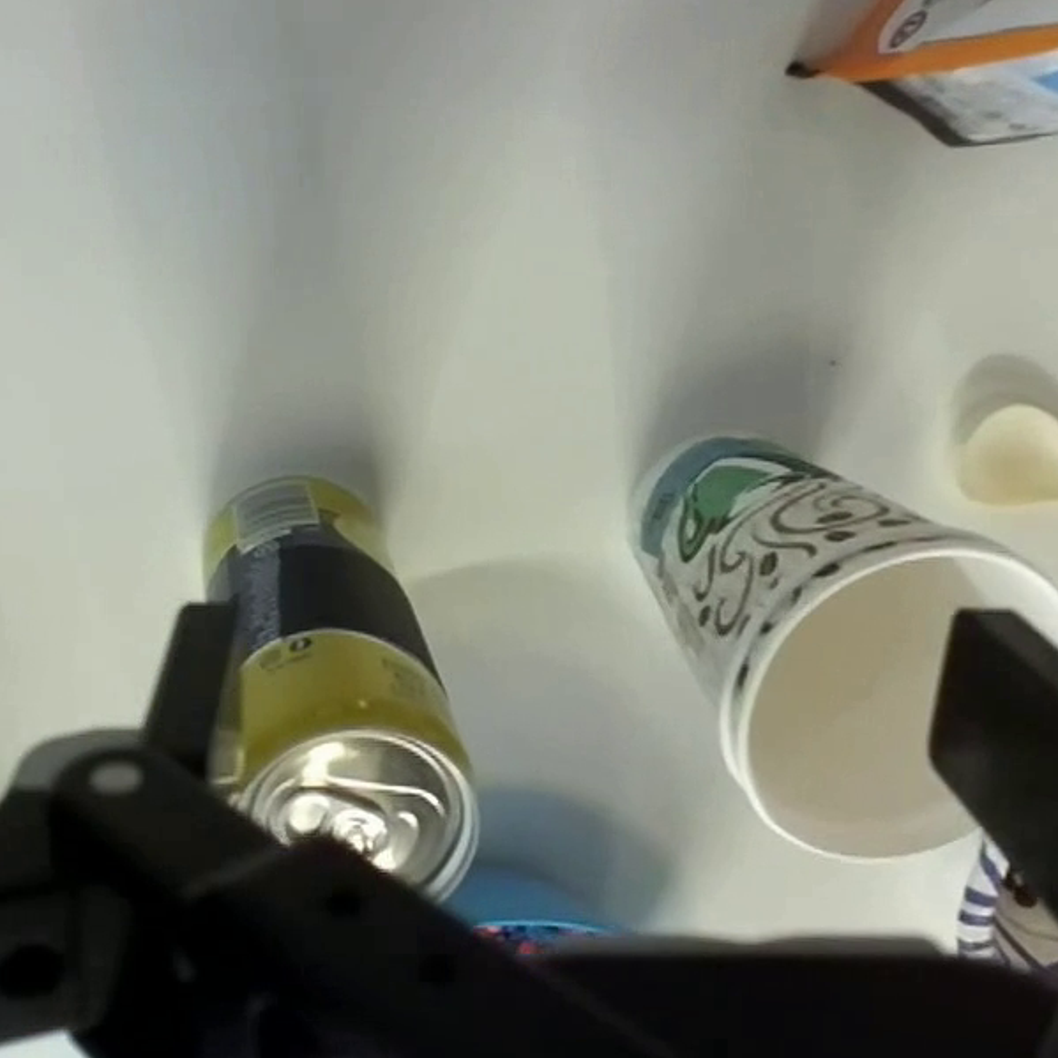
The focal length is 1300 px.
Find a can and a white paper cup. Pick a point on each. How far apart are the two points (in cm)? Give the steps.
Can: at (343, 765), depth ≈ 27.3 cm
White paper cup: at (815, 583), depth ≈ 30.0 cm
Offset in the image plane ≈ 11.5 cm
Depth offset = 30.0 − 27.3 = 2.7 cm
Total distance = √(offset in the image plane² + depth offset²) = √(11.5² + 2.7²) = 11.8 cm
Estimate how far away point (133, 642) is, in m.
0.412
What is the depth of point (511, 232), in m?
0.377
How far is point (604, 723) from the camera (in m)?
0.449
